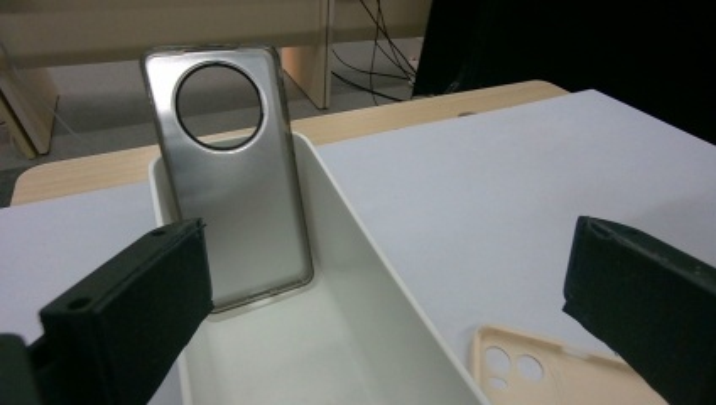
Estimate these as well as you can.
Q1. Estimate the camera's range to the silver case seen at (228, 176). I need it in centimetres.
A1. It's about 23.4 cm away.

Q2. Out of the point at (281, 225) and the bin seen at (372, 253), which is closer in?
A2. The nearer one is the bin seen at (372, 253).

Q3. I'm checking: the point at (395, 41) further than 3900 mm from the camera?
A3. no

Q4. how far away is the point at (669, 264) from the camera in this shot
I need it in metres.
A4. The camera is 0.067 m from the point at (669, 264).

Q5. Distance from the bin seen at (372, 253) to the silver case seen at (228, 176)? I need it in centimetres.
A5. 11.1 cm

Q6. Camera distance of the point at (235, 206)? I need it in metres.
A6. Roughly 0.238 m from the viewpoint.

